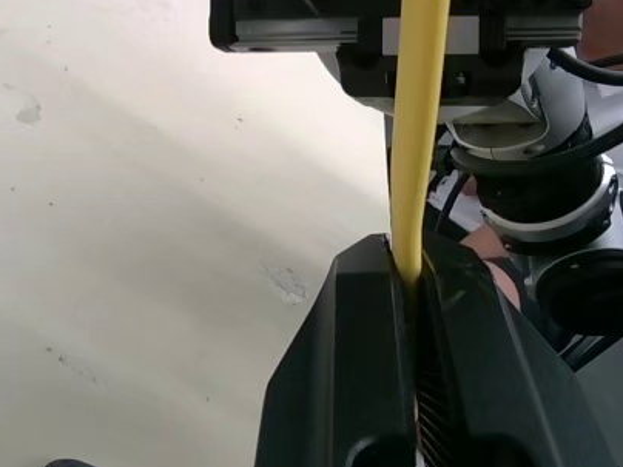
Compute the depth of pixel [218, 161] in camera coordinates. Roughly is fine. -> 34 cm
Camera-to-pixel [161, 80] range? Roughly is fine. -> 37 cm
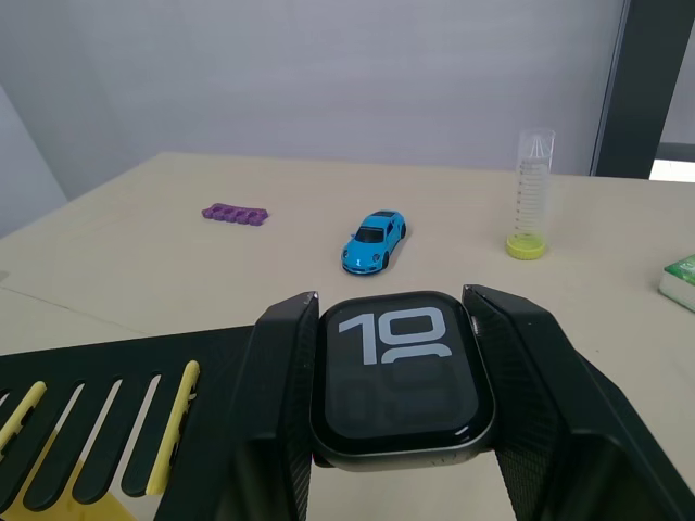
Compute the depth of pixel [146, 440] in camera coordinates. Roughly is fine. -> 8 cm
Camera-to-pixel [466, 330] range? Roughly is fine. -> 9 cm
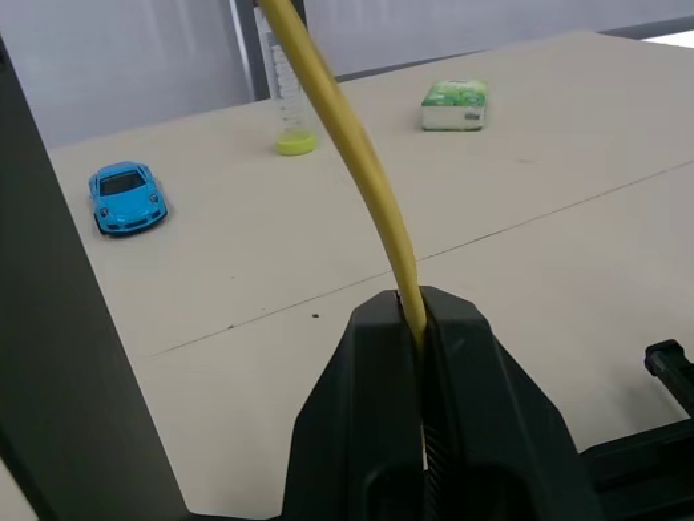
Compute the depth of pixel [471, 367] in camera coordinates. Roughly is fine. -> 7 cm
Camera-to-pixel [391, 338] range? Roughly is fine. -> 7 cm
